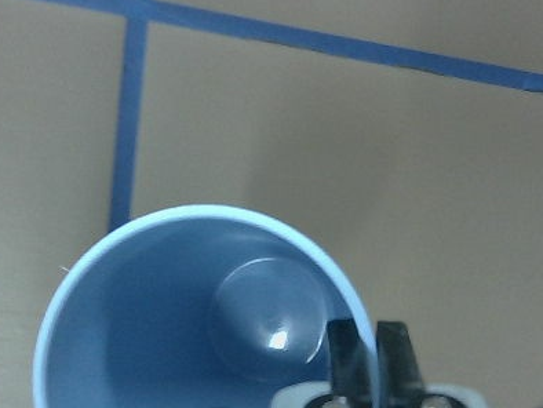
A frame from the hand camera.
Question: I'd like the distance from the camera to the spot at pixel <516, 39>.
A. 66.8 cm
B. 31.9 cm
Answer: B. 31.9 cm

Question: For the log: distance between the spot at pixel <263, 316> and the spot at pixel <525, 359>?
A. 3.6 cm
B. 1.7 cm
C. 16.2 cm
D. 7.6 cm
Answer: C. 16.2 cm

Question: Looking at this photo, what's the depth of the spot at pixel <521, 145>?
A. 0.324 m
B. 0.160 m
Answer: A. 0.324 m

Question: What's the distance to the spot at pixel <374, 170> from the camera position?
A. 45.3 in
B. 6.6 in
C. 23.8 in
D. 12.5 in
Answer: D. 12.5 in

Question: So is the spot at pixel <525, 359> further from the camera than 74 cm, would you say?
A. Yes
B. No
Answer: B. No

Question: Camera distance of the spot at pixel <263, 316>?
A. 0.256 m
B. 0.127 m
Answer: A. 0.256 m

